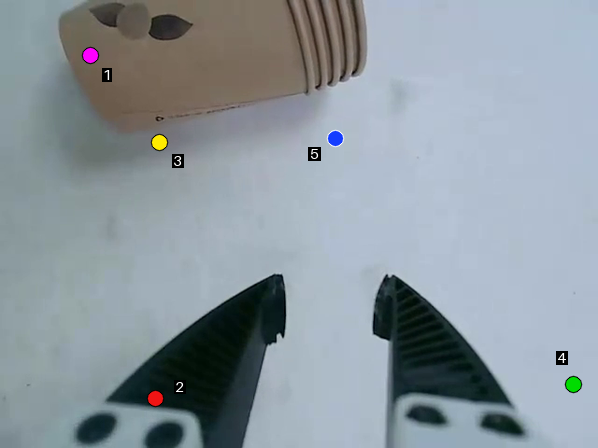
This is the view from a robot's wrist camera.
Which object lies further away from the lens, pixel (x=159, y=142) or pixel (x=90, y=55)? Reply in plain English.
Pixel (x=159, y=142) is farther.
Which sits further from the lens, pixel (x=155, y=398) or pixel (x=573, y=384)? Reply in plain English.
Pixel (x=573, y=384) is the farther one.
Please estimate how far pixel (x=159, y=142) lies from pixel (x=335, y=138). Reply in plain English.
It's about 9.0 cm.
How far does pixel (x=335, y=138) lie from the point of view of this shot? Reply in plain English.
22.3 cm.
